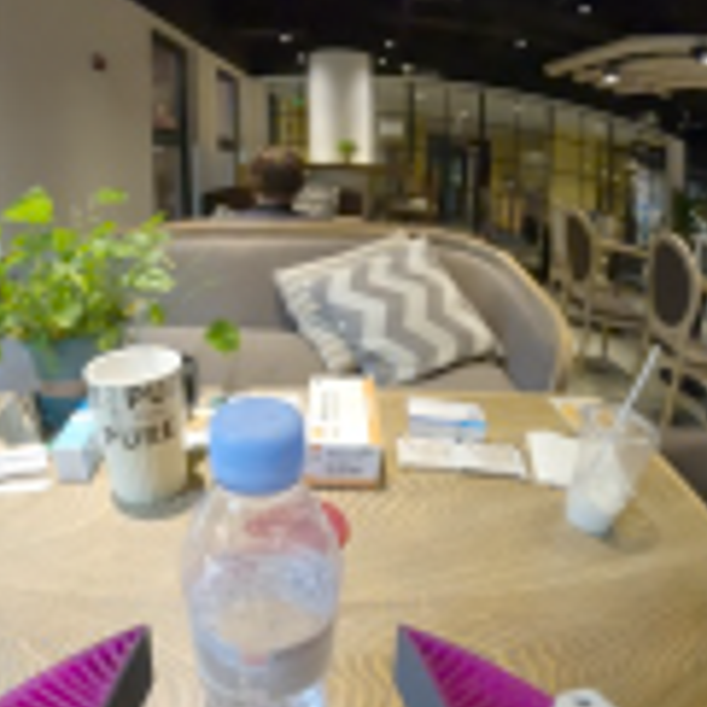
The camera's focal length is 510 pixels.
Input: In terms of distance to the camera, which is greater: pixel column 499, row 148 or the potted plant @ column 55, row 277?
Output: pixel column 499, row 148
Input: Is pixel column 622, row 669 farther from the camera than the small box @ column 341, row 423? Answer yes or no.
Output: no
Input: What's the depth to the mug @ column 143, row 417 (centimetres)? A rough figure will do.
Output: 40 cm
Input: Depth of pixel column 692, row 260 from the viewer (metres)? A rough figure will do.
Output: 1.93 m
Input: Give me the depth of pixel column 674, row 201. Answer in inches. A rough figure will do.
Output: 205 in
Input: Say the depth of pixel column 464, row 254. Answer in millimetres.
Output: 1556 mm
